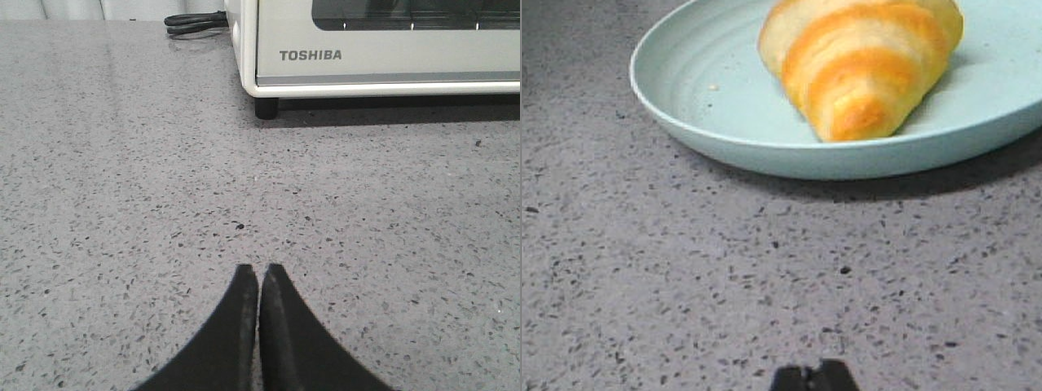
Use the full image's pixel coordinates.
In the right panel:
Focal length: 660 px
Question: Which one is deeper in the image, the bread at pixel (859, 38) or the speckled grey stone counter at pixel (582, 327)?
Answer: The bread

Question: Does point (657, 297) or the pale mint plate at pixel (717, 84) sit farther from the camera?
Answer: The pale mint plate at pixel (717, 84)

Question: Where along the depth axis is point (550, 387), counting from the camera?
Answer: 0.18 metres

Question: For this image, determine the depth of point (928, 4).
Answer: 0.26 metres

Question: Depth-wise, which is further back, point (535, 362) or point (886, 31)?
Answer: Point (886, 31)

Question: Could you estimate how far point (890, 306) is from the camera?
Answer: 0.18 metres

